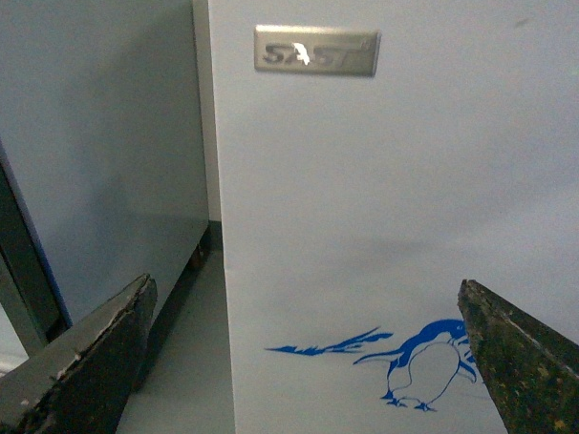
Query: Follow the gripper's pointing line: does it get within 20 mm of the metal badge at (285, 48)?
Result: no
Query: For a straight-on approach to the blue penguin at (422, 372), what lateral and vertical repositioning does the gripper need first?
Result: right: 130 mm, then down: 237 mm
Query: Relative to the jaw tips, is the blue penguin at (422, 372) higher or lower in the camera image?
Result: lower
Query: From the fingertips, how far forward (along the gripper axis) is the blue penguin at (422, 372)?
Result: 151 mm
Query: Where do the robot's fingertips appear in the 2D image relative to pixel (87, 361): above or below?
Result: above
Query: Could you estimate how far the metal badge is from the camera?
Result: 225 mm
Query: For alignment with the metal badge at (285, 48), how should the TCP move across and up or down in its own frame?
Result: left: 1 mm, then up: 40 mm
